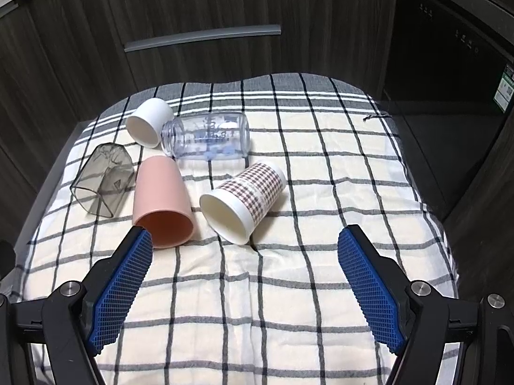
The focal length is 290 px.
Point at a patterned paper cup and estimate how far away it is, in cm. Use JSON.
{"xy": [236, 206], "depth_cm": 29.9}
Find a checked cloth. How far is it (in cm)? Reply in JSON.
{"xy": [236, 342], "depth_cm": 25.1}
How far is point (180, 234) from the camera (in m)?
0.342
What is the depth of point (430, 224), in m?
0.312
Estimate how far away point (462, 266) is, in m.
0.523
